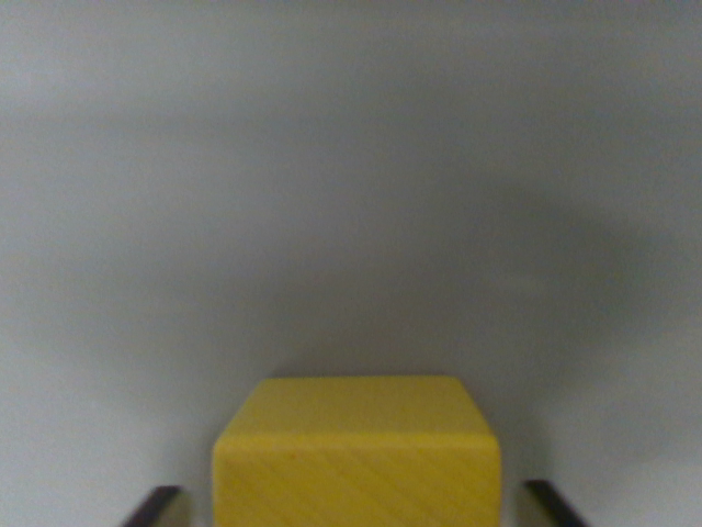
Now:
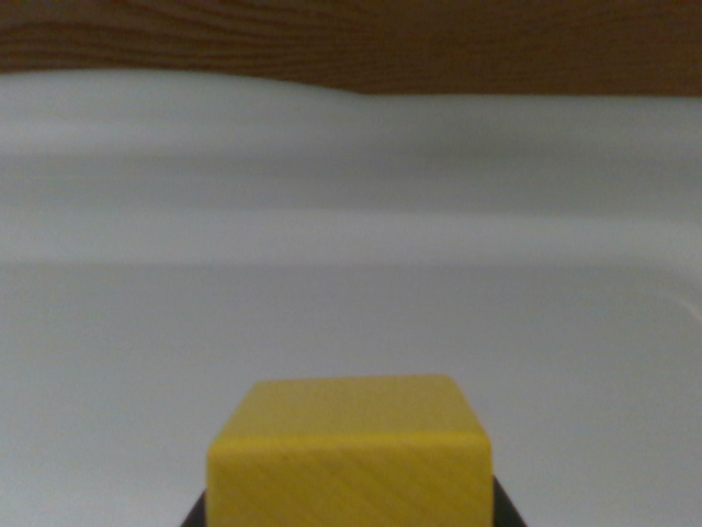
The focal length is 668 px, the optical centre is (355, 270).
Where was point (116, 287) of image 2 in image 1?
out of view
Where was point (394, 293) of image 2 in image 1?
[462, 181]
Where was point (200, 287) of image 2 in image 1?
[36, 163]
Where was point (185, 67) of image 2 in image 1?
out of view
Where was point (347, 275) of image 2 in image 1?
[359, 139]
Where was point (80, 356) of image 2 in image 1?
out of view
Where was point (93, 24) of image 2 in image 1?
out of view
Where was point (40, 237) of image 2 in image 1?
out of view
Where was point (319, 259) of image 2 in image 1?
[299, 104]
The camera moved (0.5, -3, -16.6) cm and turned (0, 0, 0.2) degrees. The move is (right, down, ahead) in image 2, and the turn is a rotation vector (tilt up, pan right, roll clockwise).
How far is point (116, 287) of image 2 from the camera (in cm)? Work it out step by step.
Match in image 1: out of view, so can't triangulate
Depth by eye ≈ 30.7 cm
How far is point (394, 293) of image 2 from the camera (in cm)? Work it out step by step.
Match in image 1: (462, 181)
Lens distortion: small
With the camera's turn undone = (462, 181) rotated by (0, 0, -0.2) degrees = (462, 181)
Parallax in y = 181 − 293 = -112 px
Pixels from centre = 181 − 270 = -89 px
Depth = (focal length × move down − pixels from centre × move ahead) ÷ parallax = (668 × (-3) − (-89) × (-16.6)) ÷ (-112) = (-2004 − 1477.4) ÷ (-112) = -3481.4 ÷ (-112) = 31.1 cm
